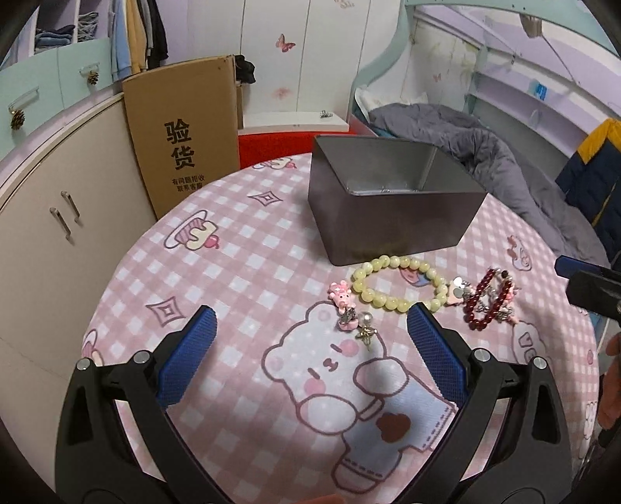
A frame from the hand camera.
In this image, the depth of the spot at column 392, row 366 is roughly 5.2 inches.
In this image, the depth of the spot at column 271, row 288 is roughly 6.6 inches.
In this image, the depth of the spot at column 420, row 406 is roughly 4.4 inches.
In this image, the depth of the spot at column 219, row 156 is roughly 35.5 inches.
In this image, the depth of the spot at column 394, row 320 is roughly 6.1 inches.
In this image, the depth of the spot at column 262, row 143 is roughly 48.6 inches.
